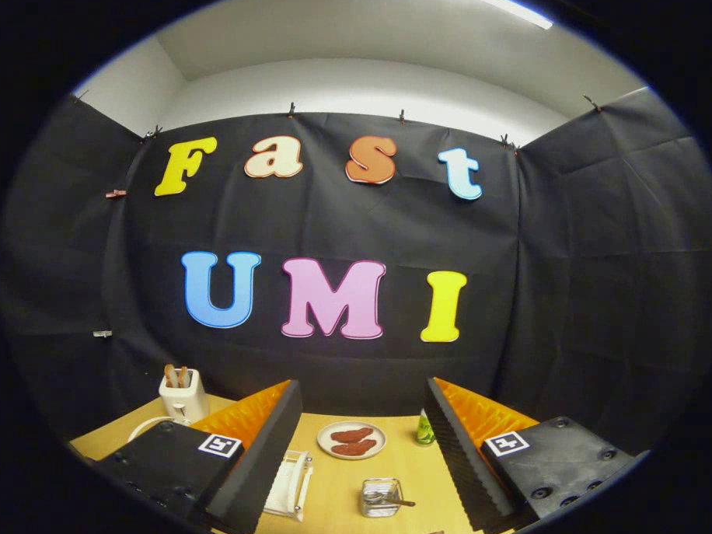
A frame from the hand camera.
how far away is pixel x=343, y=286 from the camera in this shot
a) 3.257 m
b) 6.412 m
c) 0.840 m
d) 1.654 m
c) 0.840 m
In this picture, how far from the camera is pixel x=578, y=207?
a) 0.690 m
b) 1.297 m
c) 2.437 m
a) 0.690 m
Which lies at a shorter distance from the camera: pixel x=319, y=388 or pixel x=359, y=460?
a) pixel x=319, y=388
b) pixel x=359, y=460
b) pixel x=359, y=460
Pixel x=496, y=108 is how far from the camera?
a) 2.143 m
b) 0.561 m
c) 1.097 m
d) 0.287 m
c) 1.097 m
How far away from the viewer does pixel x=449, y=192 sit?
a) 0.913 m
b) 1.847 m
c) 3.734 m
a) 0.913 m
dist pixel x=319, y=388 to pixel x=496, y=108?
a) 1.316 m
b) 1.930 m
b) 1.930 m
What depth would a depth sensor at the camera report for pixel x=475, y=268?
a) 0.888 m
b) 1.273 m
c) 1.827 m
a) 0.888 m
